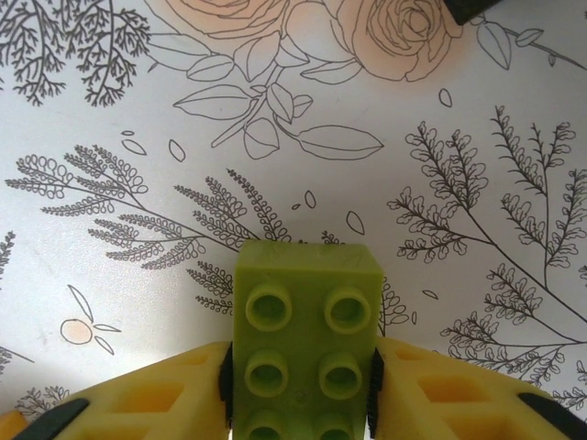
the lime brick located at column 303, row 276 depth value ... 77 millimetres
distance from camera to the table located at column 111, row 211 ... 90 millimetres
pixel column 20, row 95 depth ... 83 millimetres
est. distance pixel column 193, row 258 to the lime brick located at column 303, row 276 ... 32 millimetres
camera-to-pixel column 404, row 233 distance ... 93 millimetres
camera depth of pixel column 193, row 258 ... 93 millimetres
